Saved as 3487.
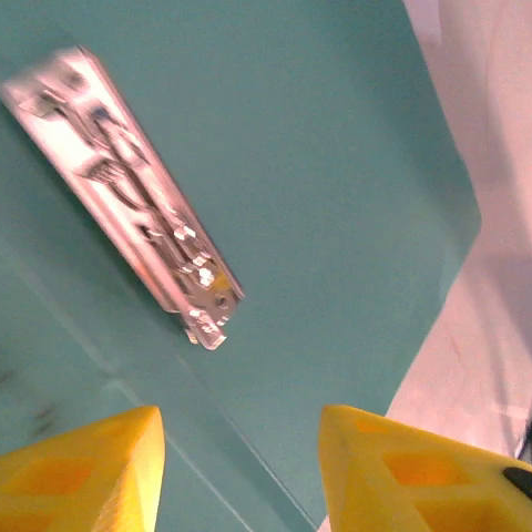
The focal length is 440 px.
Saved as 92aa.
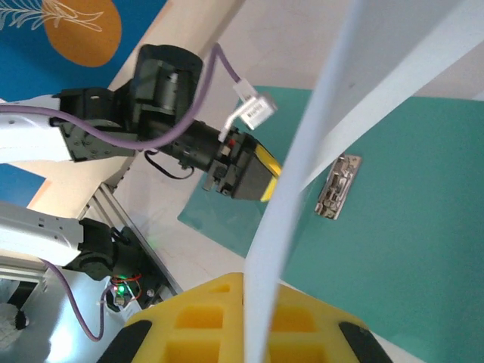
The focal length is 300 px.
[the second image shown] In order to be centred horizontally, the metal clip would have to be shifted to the left.
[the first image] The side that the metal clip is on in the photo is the left.
